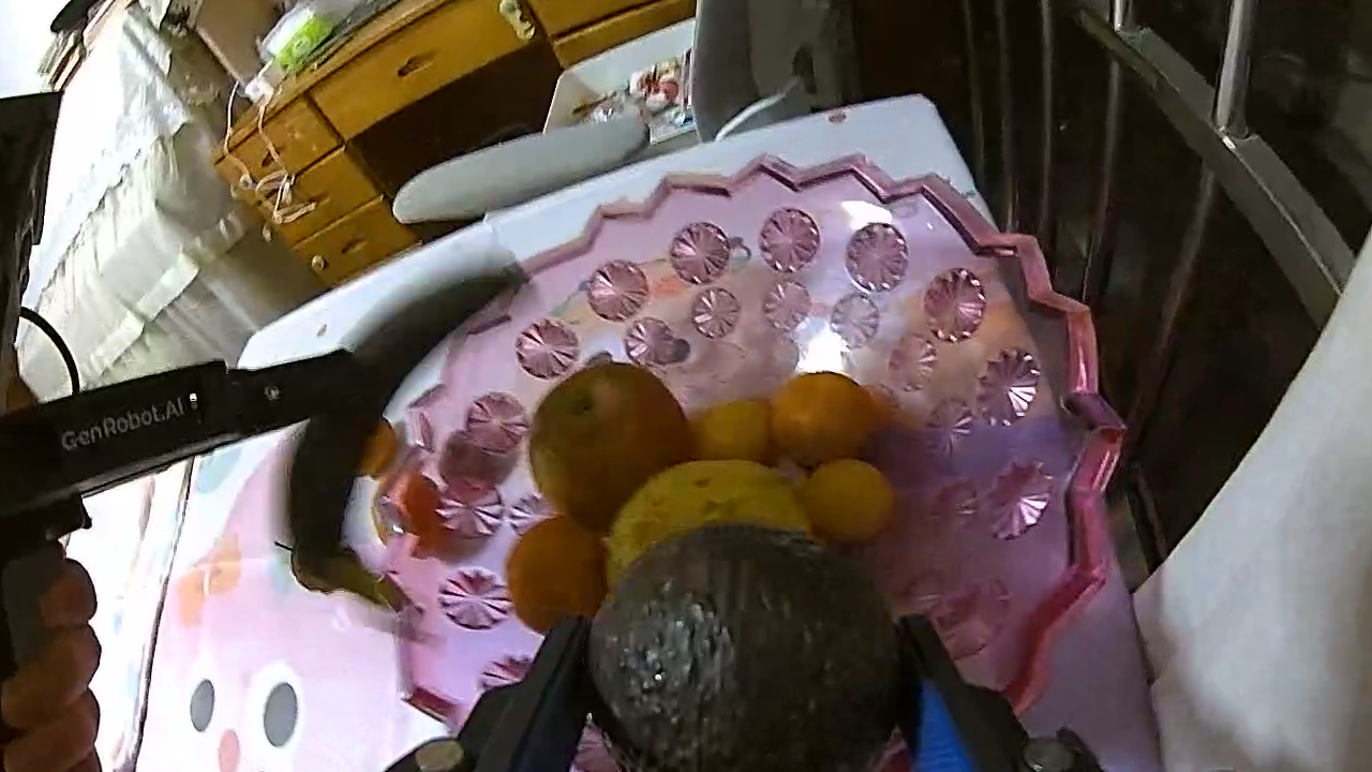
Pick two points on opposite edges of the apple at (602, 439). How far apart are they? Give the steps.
Actual size ≈ 6.3 cm
Edges: (540, 493), (665, 386)
Size in the image = √((665 - 540)² + (493 - 386)²) = 165 px
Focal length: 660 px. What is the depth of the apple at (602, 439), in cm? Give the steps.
Depth = focal length × actual size / size in the image = 660 × 6.3 / 165 = 25.2 cm
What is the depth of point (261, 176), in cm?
105.7
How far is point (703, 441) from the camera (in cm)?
25.6
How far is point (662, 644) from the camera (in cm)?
9.9
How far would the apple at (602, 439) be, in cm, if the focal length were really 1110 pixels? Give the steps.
Depth = focal length × actual size / size in the image = 1110 × 6.3 / 165 = 42.4 cm
